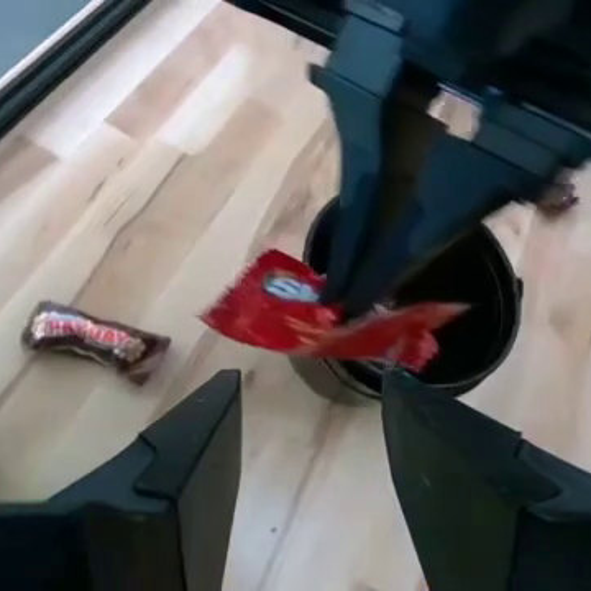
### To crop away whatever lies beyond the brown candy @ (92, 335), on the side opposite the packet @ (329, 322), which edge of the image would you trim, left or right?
left

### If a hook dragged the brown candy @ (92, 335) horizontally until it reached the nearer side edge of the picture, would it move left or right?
left

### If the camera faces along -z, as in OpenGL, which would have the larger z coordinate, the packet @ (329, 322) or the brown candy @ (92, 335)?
the packet

